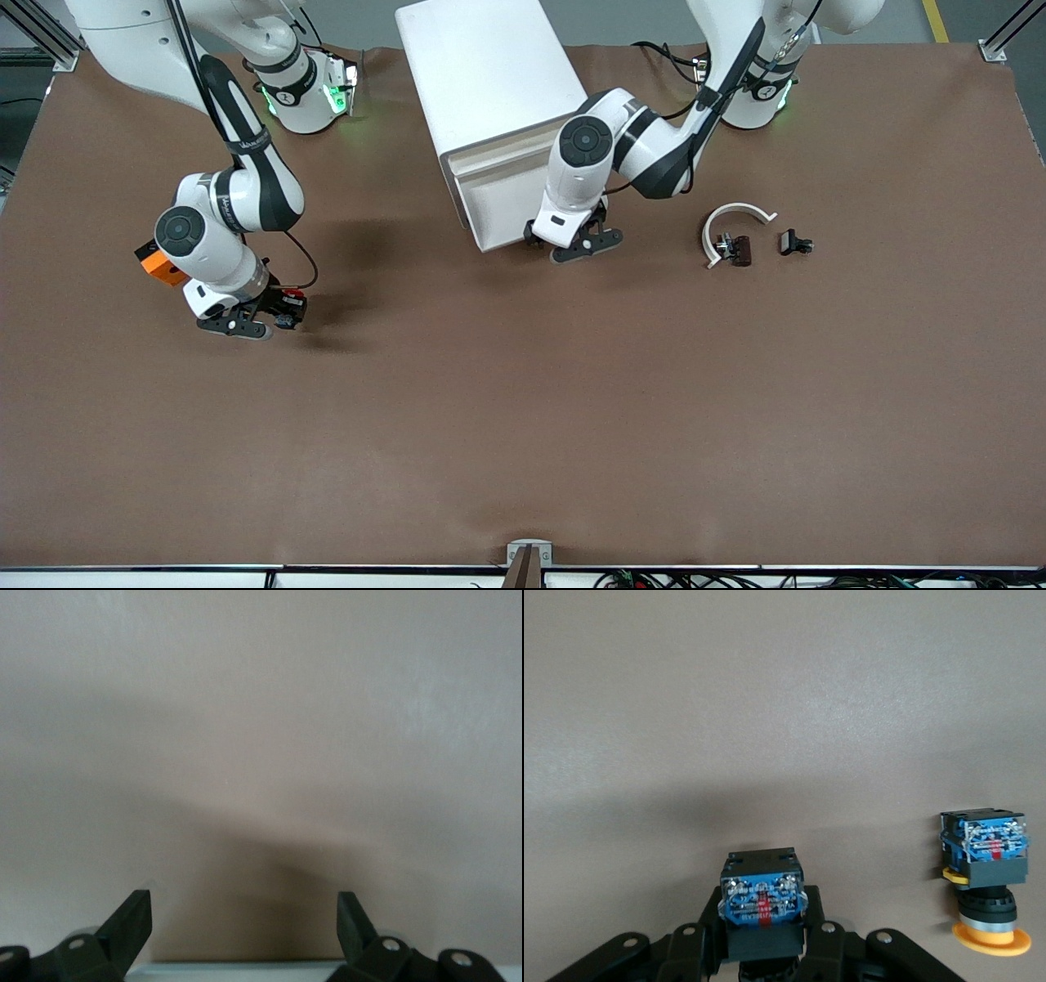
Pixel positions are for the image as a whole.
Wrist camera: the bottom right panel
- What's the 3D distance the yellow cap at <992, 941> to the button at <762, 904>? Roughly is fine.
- Around 137 mm.
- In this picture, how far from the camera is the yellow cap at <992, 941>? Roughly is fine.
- 172 mm, roughly.
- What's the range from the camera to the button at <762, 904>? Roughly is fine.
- Looks like 126 mm.
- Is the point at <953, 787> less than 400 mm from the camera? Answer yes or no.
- Yes
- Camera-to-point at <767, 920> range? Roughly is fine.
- Looks like 127 mm.
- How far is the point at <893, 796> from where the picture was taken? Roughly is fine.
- The camera is 193 mm from the point at <893, 796>.
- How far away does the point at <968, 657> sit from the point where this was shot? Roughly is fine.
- That's 185 mm.
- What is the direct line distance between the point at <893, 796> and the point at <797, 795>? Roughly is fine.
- 58 mm
